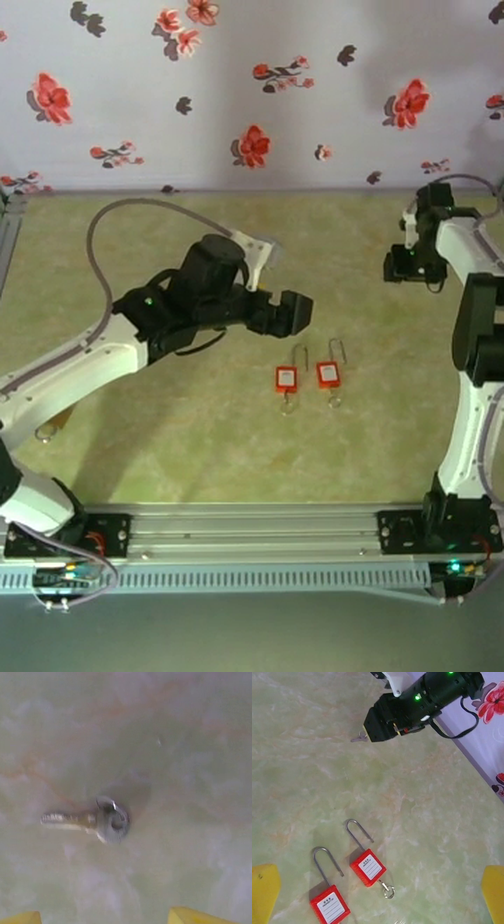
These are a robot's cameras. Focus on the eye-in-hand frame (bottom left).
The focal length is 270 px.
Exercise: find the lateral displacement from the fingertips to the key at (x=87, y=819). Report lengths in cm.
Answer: 0.8cm left
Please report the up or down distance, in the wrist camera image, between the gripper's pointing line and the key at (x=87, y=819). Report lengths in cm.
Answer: 1.6cm up
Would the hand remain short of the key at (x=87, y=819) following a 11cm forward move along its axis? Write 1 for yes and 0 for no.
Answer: 0
